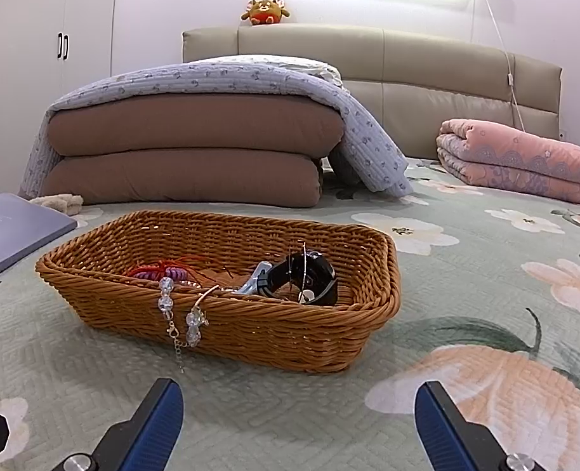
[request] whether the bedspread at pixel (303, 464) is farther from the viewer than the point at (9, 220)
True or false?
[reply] False.
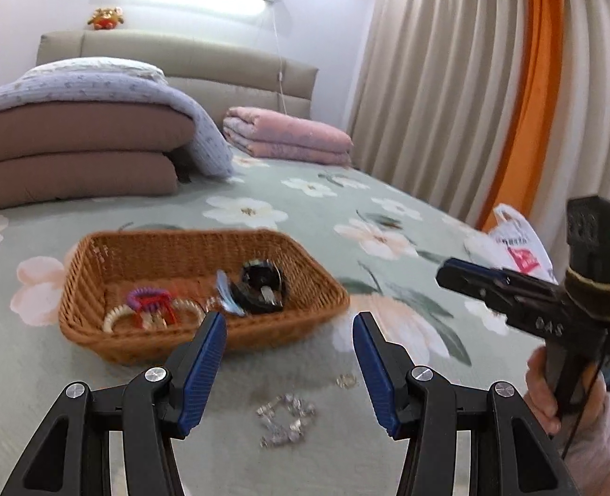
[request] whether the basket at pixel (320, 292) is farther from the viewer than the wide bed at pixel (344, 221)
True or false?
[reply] False.
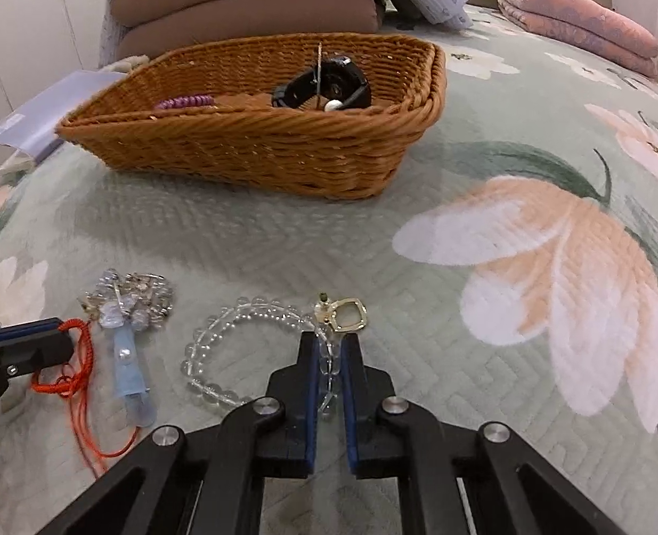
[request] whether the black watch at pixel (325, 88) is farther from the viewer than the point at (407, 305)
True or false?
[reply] True.
